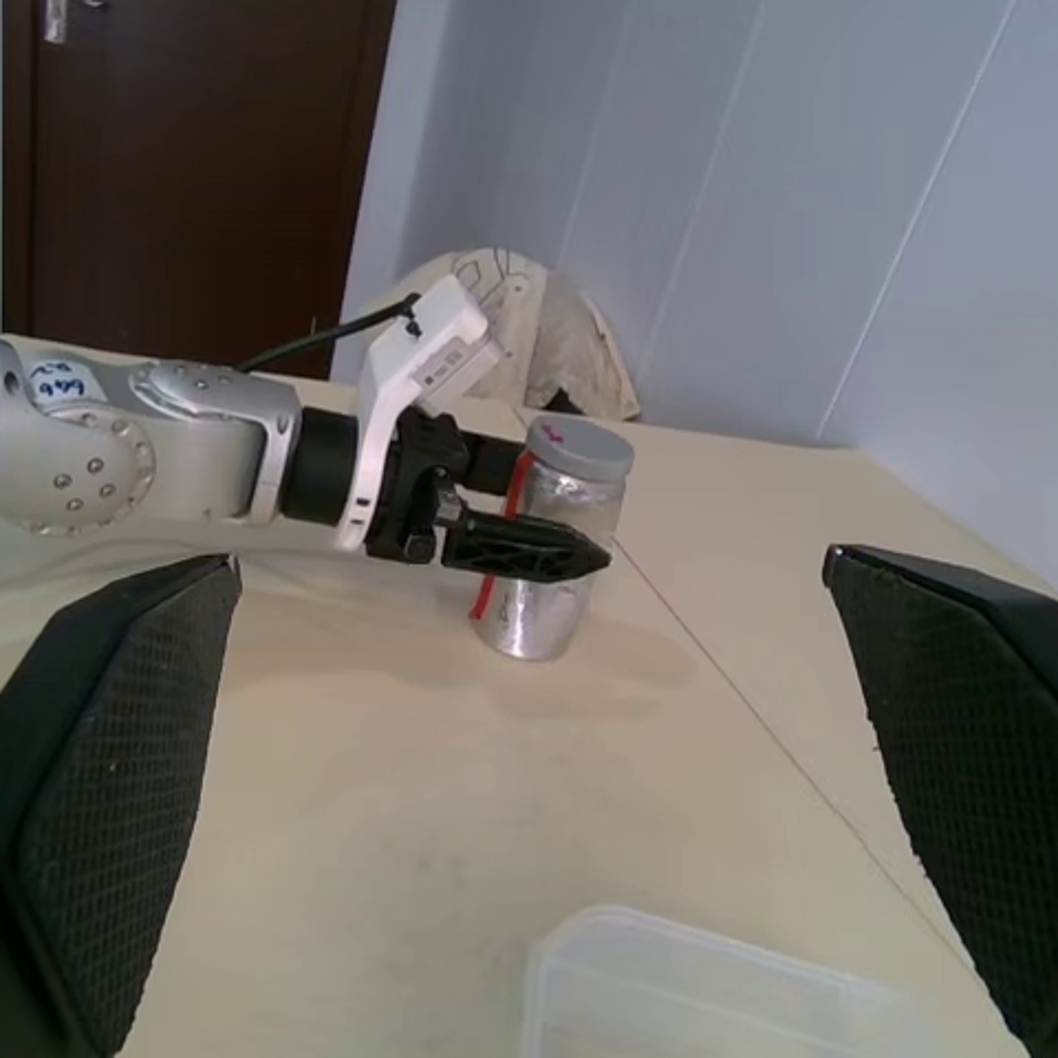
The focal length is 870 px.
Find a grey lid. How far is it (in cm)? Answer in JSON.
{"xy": [574, 446], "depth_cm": 37.6}
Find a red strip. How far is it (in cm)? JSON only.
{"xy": [530, 457], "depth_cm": 37.7}
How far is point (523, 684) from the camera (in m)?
0.40
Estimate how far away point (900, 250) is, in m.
0.84
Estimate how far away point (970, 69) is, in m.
0.79
